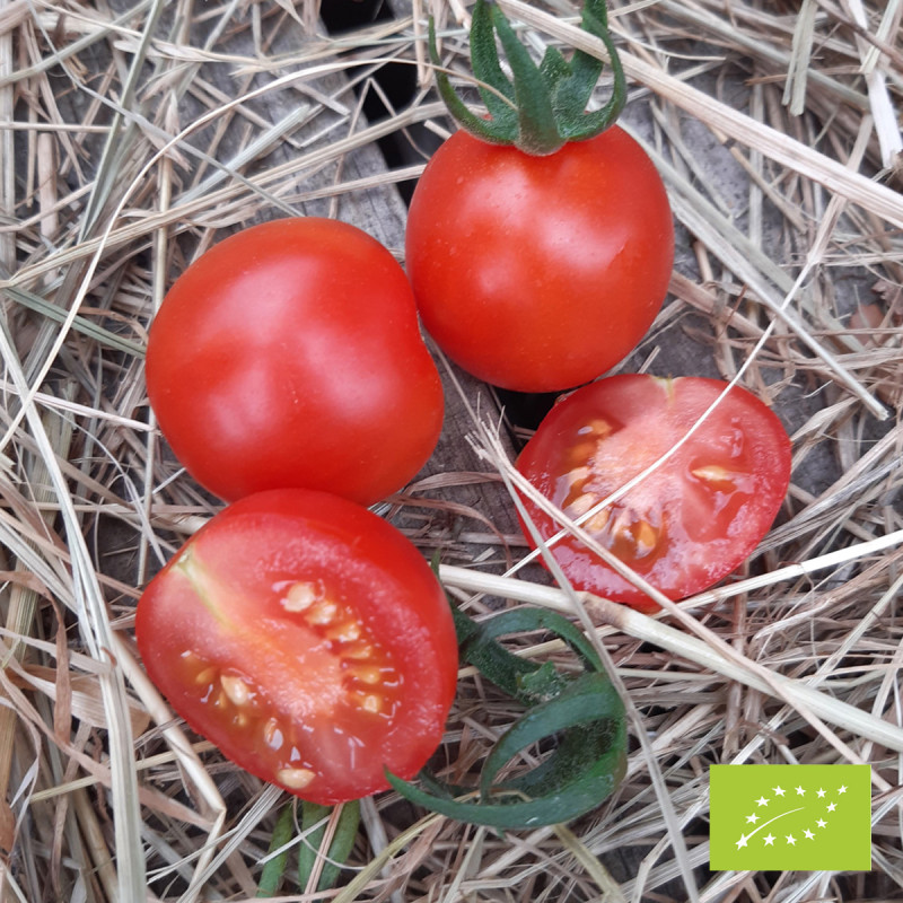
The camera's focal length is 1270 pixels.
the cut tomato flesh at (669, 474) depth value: 14 cm.
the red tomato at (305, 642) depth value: 12 cm.
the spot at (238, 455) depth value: 13 cm.
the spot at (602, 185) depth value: 13 cm.
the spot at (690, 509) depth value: 14 cm.
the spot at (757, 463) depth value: 14 cm.
